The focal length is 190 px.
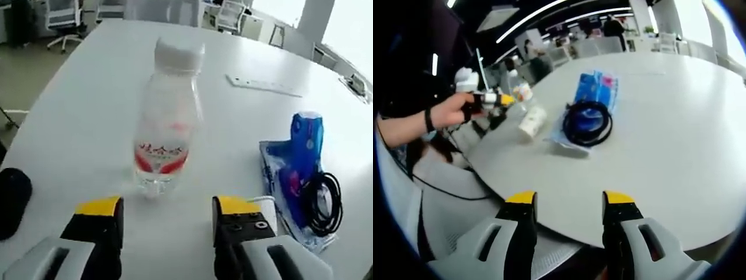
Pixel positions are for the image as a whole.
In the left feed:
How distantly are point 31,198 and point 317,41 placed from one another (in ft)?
10.94

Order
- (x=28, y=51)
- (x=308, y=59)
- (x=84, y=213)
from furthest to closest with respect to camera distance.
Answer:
(x=28, y=51) → (x=308, y=59) → (x=84, y=213)

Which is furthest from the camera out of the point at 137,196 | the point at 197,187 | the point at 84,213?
the point at 197,187

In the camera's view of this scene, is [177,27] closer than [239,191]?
No

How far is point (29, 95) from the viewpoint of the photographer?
50.25 inches

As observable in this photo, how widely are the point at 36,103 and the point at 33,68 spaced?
218.1 cm

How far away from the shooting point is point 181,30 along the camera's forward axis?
748 millimetres

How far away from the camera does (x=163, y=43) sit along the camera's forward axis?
10.0 cm

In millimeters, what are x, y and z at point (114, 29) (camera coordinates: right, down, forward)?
(-294, -455, 623)

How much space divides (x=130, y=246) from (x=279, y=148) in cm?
26.9

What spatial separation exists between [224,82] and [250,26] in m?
3.26

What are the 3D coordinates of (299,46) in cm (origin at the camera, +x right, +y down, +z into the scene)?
(103.6, -78.9, 127.2)

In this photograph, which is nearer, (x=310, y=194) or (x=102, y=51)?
(x=310, y=194)

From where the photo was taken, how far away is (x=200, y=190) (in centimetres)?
23.5

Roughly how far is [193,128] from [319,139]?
242 millimetres

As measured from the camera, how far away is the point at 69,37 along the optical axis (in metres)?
1.95

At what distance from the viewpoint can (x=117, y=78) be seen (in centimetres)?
36.7

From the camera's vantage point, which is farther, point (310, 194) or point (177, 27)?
point (177, 27)

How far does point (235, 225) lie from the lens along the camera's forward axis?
3.12 inches

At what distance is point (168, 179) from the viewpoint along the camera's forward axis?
18.5 cm

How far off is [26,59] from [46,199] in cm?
280.3

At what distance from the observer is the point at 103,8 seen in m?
1.76

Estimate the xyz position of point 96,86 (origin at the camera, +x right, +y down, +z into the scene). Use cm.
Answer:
(-18.1, -10.5, 33.2)
